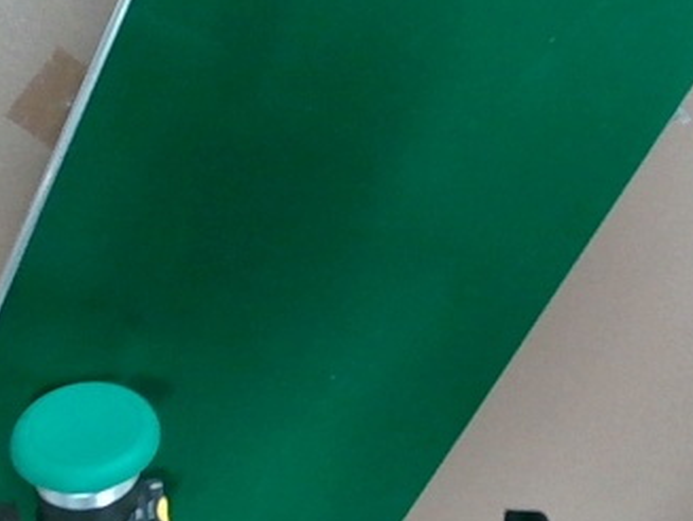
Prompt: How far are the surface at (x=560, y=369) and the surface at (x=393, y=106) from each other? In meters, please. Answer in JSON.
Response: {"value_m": 0.191}

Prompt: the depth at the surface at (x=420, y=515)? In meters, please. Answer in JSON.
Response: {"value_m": 0.383}

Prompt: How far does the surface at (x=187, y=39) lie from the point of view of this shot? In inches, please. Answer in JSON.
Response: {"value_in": 7.6}

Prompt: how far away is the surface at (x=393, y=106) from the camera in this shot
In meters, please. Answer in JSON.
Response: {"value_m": 0.213}

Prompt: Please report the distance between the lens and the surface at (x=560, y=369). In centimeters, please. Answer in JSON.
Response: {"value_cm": 36.2}

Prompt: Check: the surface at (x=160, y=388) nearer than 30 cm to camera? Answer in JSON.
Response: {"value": true}

